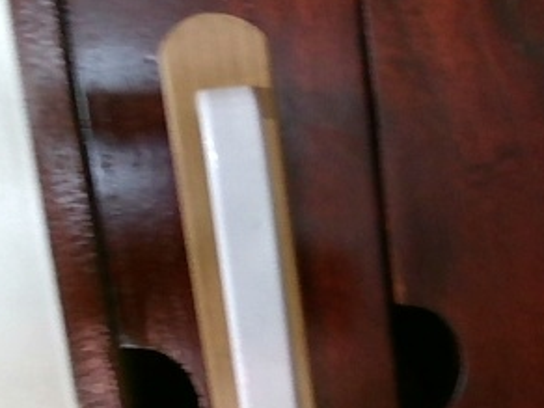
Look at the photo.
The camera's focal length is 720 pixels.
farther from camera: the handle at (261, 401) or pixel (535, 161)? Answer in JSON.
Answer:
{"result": "pixel (535, 161)"}
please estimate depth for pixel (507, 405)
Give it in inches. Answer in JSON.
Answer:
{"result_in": 8.7}
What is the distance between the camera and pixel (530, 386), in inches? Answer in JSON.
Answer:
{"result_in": 8.7}
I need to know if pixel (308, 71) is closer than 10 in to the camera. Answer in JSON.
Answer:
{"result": true}
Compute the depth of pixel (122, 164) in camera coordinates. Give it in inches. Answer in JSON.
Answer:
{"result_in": 8.0}
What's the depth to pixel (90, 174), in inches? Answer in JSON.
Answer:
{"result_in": 8.0}
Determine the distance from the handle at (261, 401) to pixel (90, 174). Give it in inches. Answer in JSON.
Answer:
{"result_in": 3.0}
